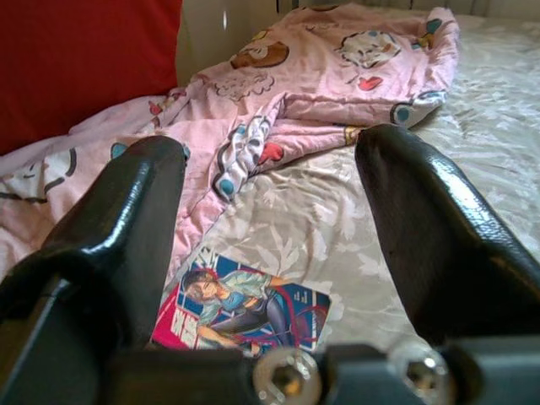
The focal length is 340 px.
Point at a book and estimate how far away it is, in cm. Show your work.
Location: (225, 303)
Edge pixels: (171, 292), (316, 345)
Size in the image = √((316 - 171)² + (345 - 292)²) = 154 px
True size ≈ 22.0 cm
Distance from the camera = focal length · true size / size in the image = 340 · 22.0 / 154 = 48.6 cm
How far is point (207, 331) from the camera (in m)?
0.457
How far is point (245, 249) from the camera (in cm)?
56.2
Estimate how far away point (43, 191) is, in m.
0.575
